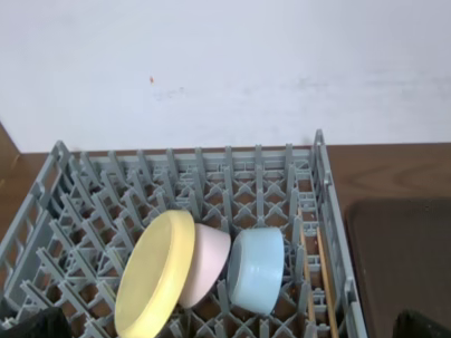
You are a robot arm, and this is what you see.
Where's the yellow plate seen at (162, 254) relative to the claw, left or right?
left

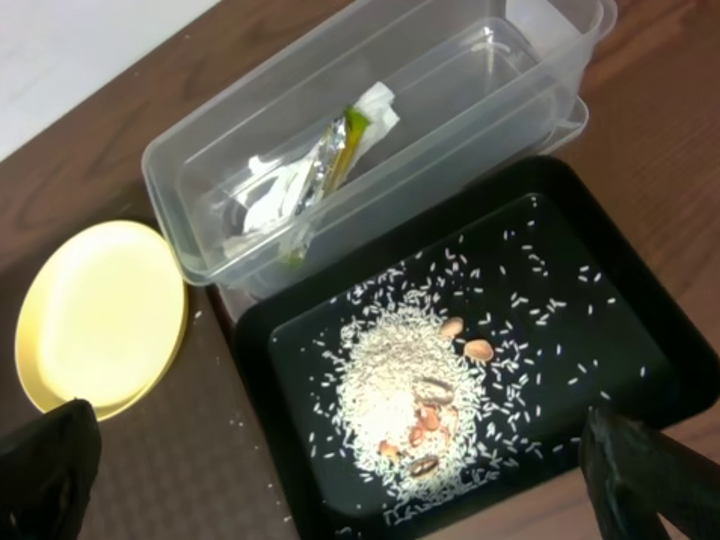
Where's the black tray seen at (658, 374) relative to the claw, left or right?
right

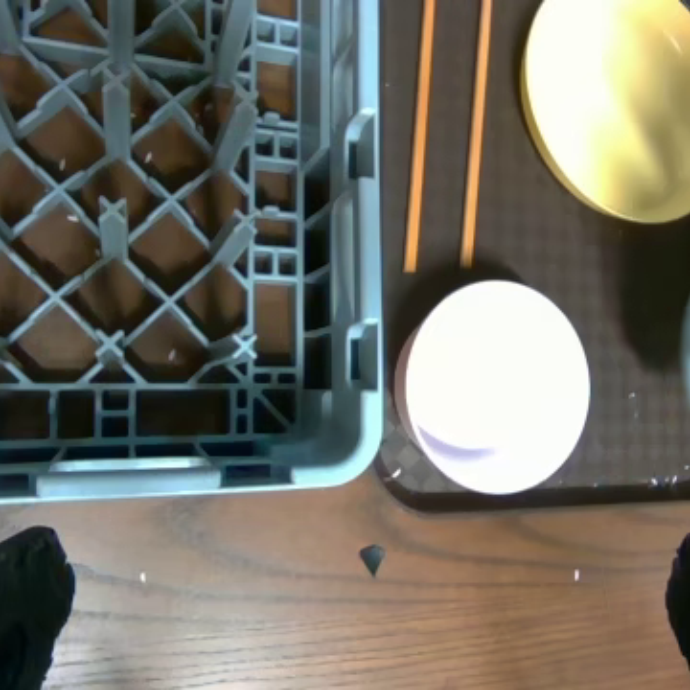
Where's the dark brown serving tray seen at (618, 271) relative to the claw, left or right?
right

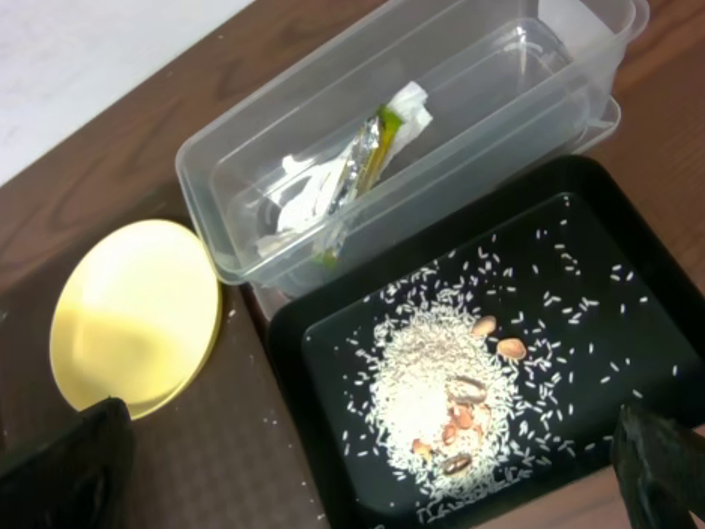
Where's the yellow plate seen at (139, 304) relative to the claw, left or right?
left

